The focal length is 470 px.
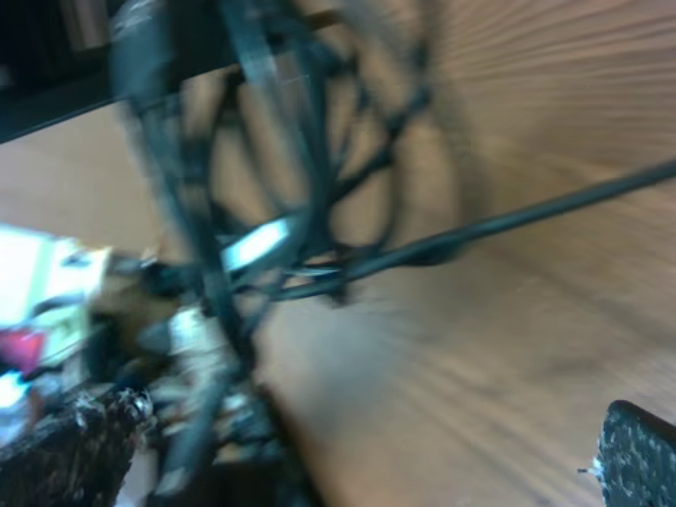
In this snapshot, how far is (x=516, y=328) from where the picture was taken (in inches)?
12.28

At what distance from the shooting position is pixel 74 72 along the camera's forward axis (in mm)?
135

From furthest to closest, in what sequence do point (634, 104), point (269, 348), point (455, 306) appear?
point (269, 348), point (455, 306), point (634, 104)

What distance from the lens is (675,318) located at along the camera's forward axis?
0.230 metres

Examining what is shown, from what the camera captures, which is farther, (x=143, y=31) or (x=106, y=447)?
(x=143, y=31)

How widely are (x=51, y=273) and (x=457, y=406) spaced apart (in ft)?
12.809

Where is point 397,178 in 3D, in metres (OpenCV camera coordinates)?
(0.061, -0.075, 0.464)

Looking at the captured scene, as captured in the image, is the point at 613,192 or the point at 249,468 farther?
the point at 249,468

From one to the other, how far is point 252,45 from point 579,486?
0.912ft

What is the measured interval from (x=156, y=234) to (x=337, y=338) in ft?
1.748

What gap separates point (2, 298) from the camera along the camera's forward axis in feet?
11.405

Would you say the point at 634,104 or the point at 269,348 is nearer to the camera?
the point at 634,104

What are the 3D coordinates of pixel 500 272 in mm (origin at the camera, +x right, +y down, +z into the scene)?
(118, 14, 332)

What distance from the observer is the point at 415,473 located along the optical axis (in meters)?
0.364

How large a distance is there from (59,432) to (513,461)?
287mm

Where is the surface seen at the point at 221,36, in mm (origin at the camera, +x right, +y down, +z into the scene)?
(-32, -60, 132)

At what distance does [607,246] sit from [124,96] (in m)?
0.261

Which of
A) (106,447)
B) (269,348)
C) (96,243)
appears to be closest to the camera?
(106,447)

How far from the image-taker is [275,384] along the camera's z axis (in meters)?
0.598

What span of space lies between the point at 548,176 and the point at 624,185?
0.056 meters

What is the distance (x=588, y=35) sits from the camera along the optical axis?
0.308m

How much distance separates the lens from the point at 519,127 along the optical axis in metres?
0.344

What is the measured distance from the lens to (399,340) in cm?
41.3
